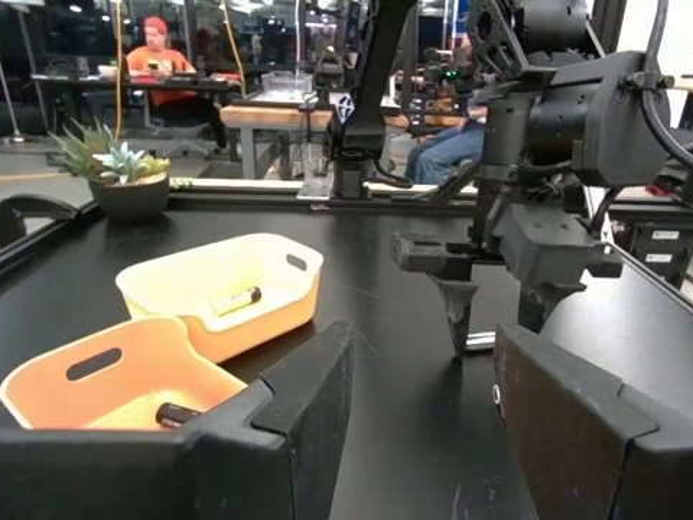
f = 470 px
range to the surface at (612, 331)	41.2cm.
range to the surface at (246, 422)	6.1cm.
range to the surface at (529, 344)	8.8cm.
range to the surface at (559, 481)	7.3cm.
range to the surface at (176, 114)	341.1cm.
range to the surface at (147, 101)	337.8cm.
